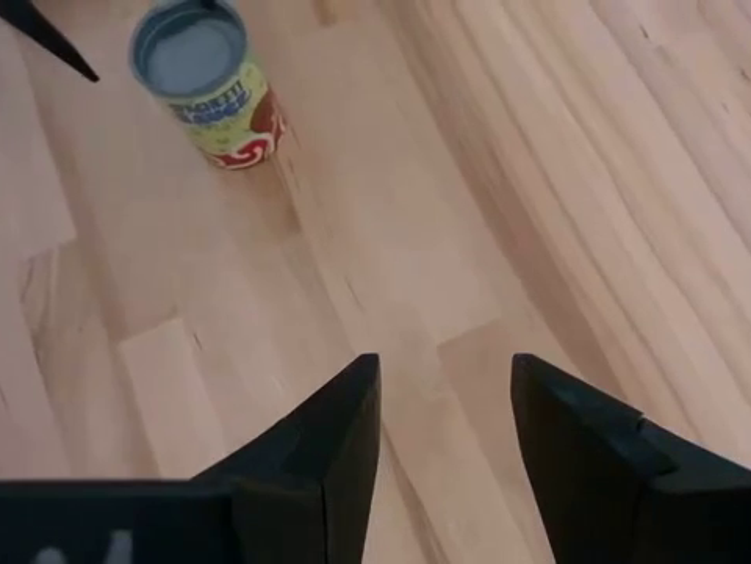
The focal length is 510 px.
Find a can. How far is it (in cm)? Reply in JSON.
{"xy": [194, 68], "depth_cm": 27.5}
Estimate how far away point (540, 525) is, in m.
0.289
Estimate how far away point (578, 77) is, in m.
0.355
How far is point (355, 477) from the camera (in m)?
0.077
